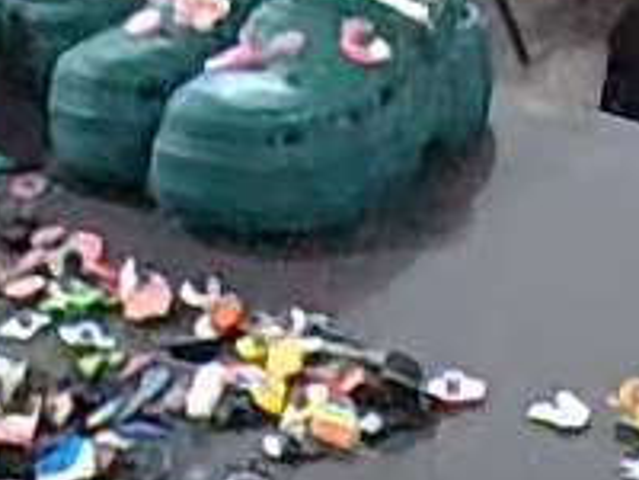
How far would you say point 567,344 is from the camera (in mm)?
858

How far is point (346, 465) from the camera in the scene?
781 mm

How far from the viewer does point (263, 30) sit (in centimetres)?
105.8

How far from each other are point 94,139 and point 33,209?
0.055m

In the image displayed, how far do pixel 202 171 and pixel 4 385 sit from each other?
0.680 ft

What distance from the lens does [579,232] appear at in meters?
0.968

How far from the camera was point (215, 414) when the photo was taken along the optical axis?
2.692 feet

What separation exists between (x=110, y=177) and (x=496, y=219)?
237 mm

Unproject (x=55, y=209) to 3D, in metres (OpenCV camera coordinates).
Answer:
(-0.154, -0.018, 1.053)

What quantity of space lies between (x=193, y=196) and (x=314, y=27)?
0.410 ft

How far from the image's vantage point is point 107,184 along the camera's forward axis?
1.080 meters

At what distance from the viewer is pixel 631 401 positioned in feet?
2.599

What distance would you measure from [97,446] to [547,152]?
1.368 feet

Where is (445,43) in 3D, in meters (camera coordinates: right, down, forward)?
(0.077, -0.119, 1.084)

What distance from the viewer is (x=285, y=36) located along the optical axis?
102.1 cm

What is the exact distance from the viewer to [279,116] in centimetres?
98.5

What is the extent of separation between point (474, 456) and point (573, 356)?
95 mm

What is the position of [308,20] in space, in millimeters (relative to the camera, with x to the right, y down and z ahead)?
(-6, -127, 1045)
